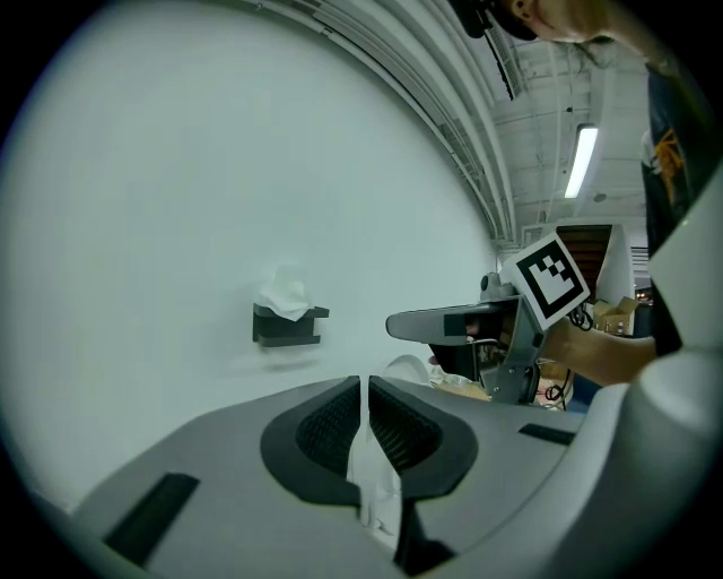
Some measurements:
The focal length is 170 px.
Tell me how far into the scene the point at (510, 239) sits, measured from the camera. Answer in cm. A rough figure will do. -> Approx. 271 cm.
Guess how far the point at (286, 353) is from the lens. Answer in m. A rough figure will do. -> Approx. 0.44 m.
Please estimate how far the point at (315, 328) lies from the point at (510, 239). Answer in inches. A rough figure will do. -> Approx. 155 in.
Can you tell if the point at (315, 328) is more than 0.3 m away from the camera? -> Yep.
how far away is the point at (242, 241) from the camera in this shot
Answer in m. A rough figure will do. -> Approx. 0.36 m.
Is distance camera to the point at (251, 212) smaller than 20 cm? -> Nope.
